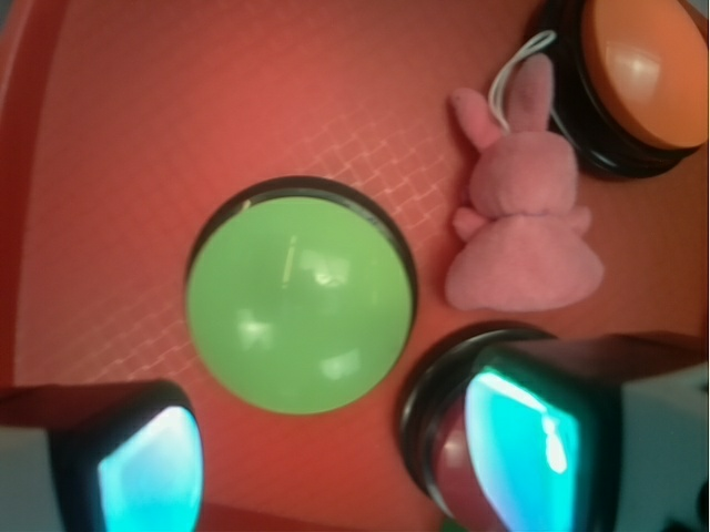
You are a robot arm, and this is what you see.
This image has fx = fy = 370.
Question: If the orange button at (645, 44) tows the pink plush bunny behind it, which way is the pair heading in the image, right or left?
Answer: right

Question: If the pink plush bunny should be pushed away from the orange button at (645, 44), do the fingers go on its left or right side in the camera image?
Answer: right

